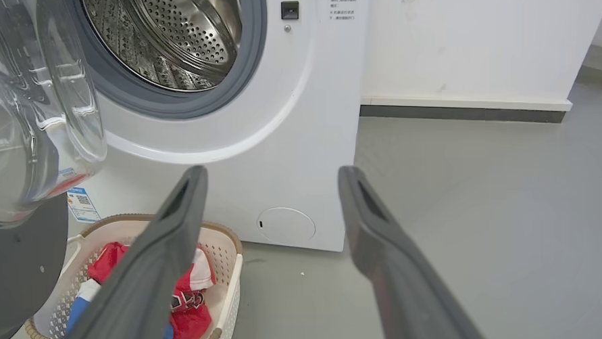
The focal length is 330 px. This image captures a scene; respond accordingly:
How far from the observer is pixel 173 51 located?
836 mm

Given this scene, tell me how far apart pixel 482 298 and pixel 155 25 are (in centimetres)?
93.8

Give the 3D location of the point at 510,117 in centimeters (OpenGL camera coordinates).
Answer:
(65.1, 16.4, -110.1)

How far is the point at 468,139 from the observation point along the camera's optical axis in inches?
41.13

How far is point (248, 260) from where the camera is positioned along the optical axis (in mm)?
699

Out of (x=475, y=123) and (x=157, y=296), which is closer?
(x=157, y=296)

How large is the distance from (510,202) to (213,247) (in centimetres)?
70.0

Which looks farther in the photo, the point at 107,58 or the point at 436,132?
the point at 436,132

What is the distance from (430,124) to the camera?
43.67 inches

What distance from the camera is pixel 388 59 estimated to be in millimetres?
1025

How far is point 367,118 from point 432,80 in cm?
22.4

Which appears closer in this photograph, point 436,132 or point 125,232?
point 125,232

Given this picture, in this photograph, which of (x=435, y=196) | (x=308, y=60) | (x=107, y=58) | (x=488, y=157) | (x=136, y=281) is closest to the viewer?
(x=136, y=281)

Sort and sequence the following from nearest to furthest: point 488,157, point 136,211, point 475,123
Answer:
point 136,211, point 488,157, point 475,123

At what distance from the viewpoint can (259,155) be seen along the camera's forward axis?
0.544 metres

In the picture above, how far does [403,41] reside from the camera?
98.9cm

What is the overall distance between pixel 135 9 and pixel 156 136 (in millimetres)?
438

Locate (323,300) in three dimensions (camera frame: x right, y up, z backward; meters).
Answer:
(0.040, -0.242, -0.638)

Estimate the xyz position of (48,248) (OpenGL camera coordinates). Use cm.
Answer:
(-21.0, -6.6, -25.7)

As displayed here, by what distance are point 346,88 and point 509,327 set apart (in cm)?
50.2

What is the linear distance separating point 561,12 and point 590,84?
563 mm

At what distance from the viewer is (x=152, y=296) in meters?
0.071

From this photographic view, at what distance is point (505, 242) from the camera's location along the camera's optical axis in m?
0.748
